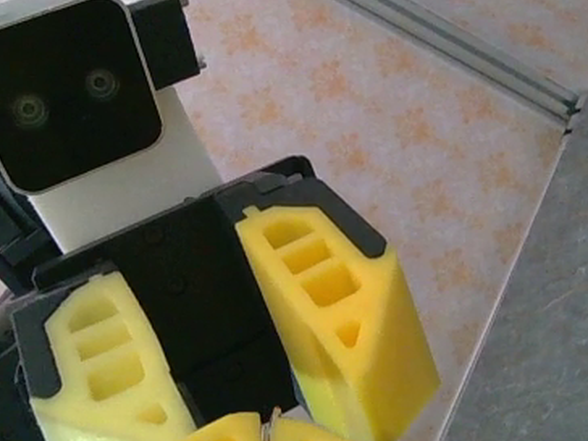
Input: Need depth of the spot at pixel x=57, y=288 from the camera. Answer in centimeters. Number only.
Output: 15.0
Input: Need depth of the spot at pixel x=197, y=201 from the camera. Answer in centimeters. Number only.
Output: 16.7
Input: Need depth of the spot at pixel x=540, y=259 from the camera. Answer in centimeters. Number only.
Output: 68.5
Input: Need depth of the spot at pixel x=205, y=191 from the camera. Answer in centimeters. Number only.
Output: 17.8
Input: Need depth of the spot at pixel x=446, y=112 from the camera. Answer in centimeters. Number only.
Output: 82.3
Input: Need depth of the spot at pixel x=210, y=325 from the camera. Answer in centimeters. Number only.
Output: 16.7
